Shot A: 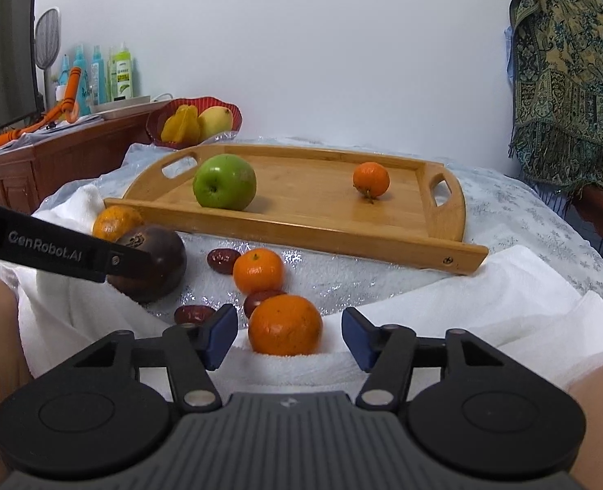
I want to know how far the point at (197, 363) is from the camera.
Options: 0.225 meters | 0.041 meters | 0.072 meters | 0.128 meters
0.072 meters

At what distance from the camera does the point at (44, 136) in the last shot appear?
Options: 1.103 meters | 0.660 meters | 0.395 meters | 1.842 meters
0.395 meters

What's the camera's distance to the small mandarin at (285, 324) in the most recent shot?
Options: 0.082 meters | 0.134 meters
0.134 meters

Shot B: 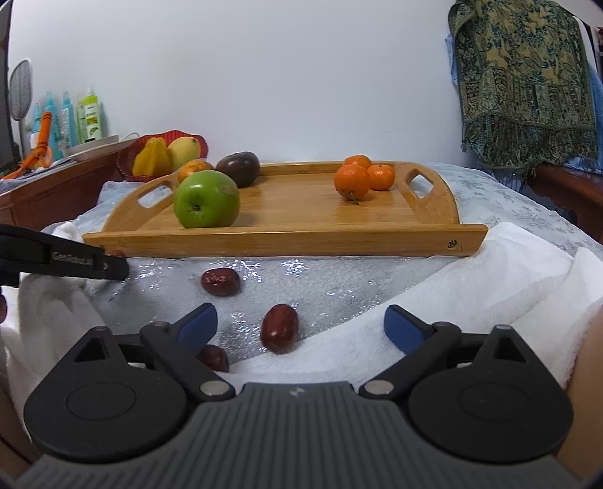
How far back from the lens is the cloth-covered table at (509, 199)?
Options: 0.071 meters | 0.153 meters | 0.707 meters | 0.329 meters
0.329 meters

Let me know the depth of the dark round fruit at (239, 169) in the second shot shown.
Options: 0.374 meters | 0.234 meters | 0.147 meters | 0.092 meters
0.374 meters

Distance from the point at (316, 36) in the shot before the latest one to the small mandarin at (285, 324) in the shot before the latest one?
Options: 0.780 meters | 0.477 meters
0.780 meters

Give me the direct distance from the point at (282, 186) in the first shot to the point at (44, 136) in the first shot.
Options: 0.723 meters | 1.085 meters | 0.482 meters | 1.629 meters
0.482 meters

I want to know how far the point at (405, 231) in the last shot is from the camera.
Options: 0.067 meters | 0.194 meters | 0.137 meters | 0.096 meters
0.194 meters

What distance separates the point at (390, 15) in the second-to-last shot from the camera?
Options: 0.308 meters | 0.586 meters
0.586 meters

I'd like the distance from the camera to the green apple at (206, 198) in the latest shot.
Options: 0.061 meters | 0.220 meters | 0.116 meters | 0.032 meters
0.220 meters

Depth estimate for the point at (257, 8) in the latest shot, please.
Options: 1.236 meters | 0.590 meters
0.590 meters

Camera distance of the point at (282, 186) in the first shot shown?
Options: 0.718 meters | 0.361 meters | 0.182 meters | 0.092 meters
0.361 meters

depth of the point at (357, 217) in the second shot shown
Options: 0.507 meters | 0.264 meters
0.264 meters

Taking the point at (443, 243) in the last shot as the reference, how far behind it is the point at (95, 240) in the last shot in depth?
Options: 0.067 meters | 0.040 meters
0.040 meters

